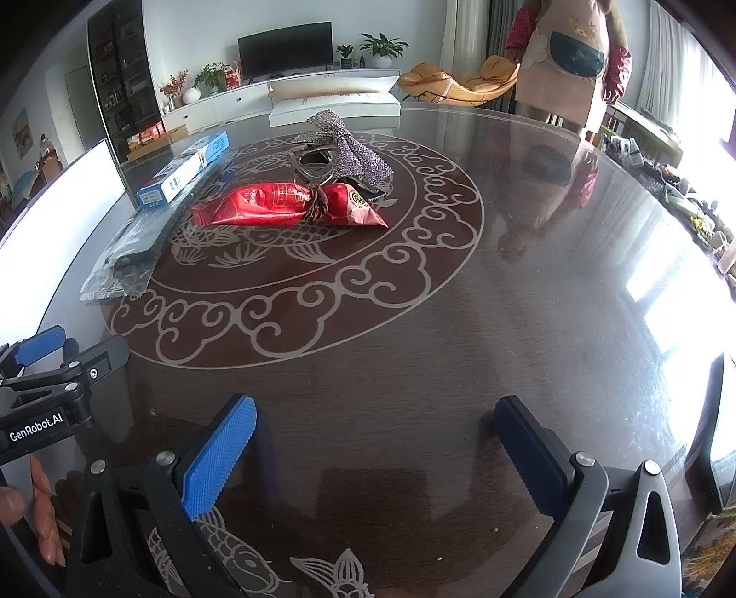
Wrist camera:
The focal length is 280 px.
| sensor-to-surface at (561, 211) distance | 22.6 cm. |
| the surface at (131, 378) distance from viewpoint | 12.5 cm. |
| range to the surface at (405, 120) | 36.3 cm. |
